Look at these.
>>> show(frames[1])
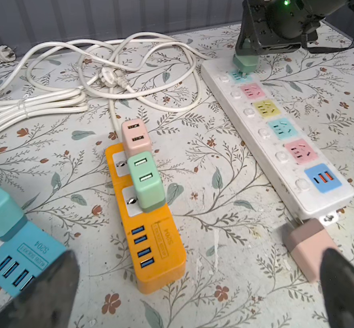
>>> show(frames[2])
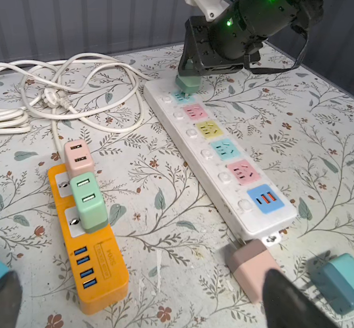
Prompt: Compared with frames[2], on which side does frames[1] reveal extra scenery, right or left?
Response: left

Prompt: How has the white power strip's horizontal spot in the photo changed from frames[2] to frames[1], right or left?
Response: right

